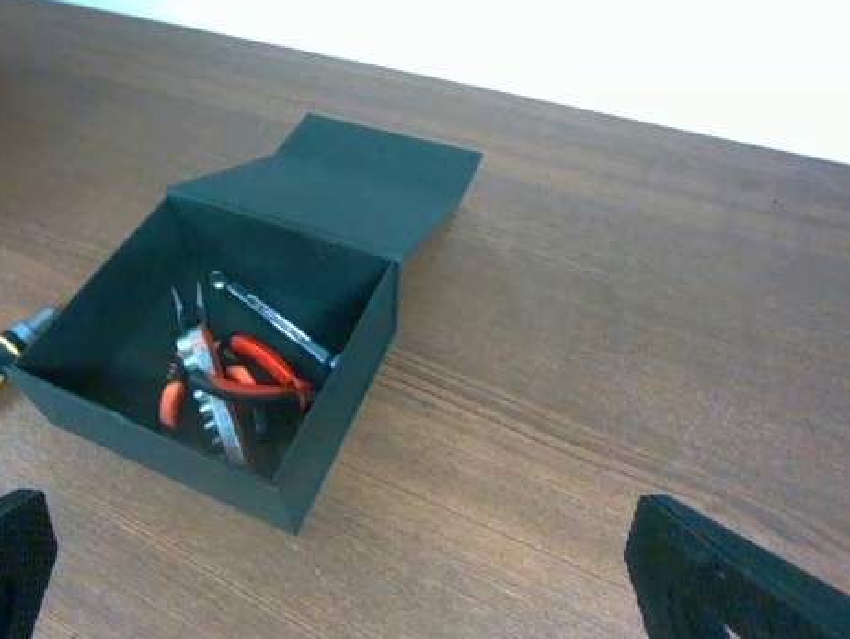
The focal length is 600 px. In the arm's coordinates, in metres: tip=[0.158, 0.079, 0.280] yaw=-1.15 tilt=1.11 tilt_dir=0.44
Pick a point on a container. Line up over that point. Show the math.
Container: pixel (197, 459)
Where the gripper would land: below the image
Gap right in the image ≈ -0.093 m
Gap up in the image ≈ 0.116 m
Image right, in the arm's axes = (cos(yaw), sin(yaw)) = (cos(-1.15), sin(-1.15)) = (0.408, -0.913)
Image up, in the arm's axes = (-sin(yaw), cos(yaw)) = (0.913, 0.408)
Move = gap right × image right + gap up × image up = -0.093 × (0.408, -0.913) + 0.116 × (0.913, 0.408) = (0.068, 0.132) m
New position = tip + move = (0.158, 0.079) + (0.068, 0.132) = (0.226, 0.211) m
Distance to move = √(0.068² + 0.132²) = 0.148 m
Lined up before the move (within 0.02 m)? 0.148 ≥ 0.02, so no
